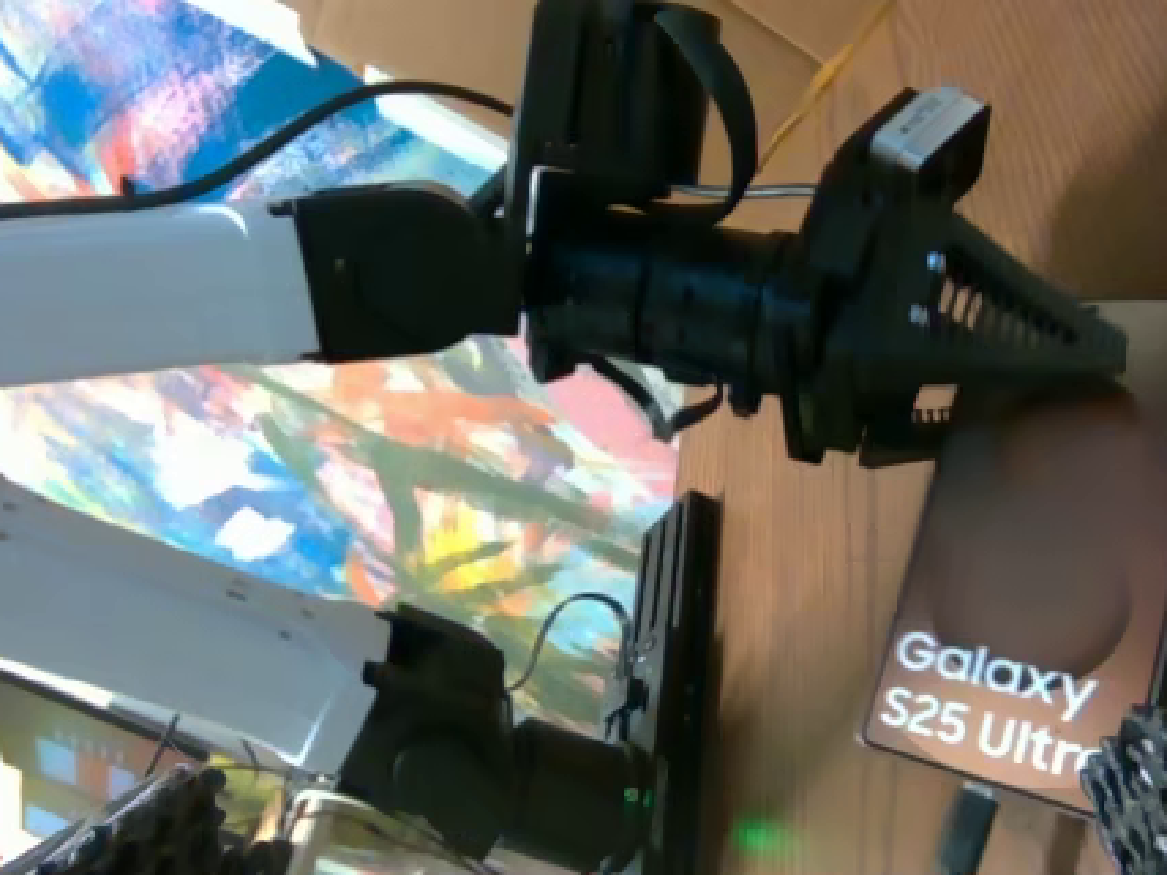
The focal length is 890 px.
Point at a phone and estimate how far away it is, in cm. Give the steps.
Pixel: (1032, 650)
Edges: (996, 783), (1131, 300)
Size in pixels = √((1131 - 996)² + (783 - 300)²) = 502 px
Real size ≈ 15.8 cm
Distance from the camera = focal length × real size / size in pixels = 890 × 15.8 / 502 = 28.0 cm
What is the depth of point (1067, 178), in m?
0.372
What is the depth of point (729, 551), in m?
0.515
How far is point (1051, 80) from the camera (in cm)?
41.4
